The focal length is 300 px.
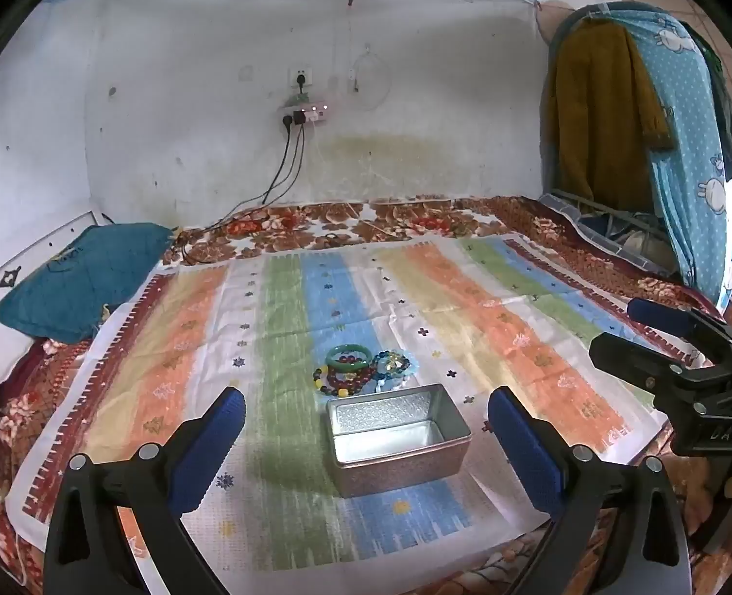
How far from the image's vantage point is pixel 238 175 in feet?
3.29

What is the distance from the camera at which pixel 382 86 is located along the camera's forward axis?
37.28 inches

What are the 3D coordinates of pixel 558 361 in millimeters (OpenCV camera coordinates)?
(349, 113, 450)

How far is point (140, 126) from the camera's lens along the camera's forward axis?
30.96 inches

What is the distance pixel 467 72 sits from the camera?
96.2 centimetres

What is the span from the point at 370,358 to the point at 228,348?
25.9 cm

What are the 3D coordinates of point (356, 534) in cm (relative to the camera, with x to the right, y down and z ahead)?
(-1.0, 23.3, 22.6)

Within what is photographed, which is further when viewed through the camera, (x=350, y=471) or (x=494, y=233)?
(x=494, y=233)

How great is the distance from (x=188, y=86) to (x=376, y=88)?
0.73 metres

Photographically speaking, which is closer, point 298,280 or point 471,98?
point 298,280

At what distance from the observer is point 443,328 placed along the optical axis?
1.800ft

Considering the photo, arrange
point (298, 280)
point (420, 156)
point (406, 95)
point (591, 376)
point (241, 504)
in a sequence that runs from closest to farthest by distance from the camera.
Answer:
point (241, 504) < point (591, 376) < point (298, 280) < point (406, 95) < point (420, 156)

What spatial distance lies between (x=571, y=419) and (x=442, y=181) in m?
1.10

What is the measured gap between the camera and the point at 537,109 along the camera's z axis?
1086 mm

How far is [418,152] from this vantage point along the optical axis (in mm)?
1117

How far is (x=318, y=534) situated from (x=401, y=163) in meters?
1.21

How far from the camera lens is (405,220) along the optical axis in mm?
1072

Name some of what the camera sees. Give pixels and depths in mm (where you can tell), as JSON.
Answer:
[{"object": "striped cloth", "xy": [508, 327], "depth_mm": 552}, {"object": "blue curtain", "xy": [682, 149]}, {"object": "floral blanket", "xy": [343, 225], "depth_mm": 1052}, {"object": "teal pillow", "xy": [85, 279]}, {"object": "green bangle", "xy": [348, 355]}, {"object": "wall socket", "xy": [301, 70], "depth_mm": 855}]
